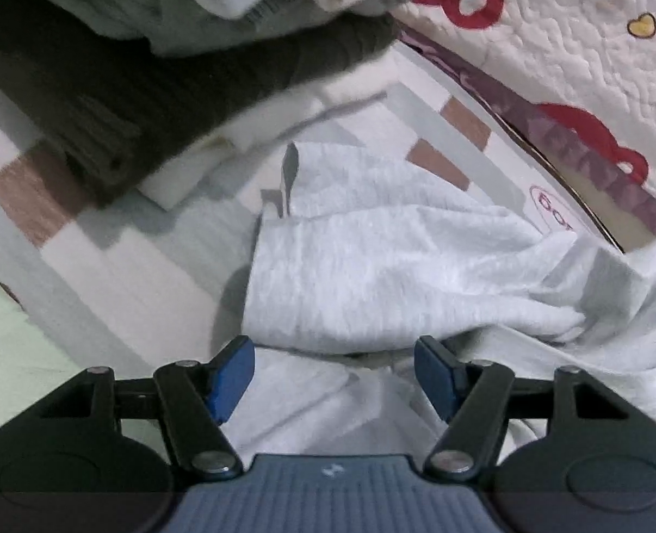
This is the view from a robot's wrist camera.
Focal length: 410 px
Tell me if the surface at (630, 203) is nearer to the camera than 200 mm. no
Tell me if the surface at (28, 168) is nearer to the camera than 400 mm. yes
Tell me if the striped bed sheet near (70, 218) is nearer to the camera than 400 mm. yes
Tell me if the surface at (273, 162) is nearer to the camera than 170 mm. no
